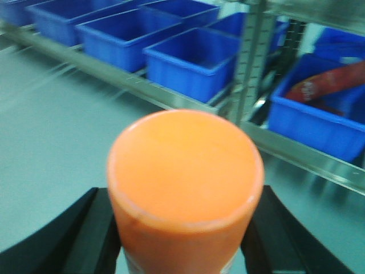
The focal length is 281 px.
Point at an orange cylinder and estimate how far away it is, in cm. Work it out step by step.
Position in the image: (185, 182)
Edge pixels: (108, 191), (261, 191)
Span in the image = 261 − 108 = 153 px
Physical span ≈ 4.6 cm
Depth = focal length × physical span / span in the image = 281 × 4.6 / 153 = 8.4 cm
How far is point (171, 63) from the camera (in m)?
1.24
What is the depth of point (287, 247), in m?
0.08
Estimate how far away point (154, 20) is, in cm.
159.6
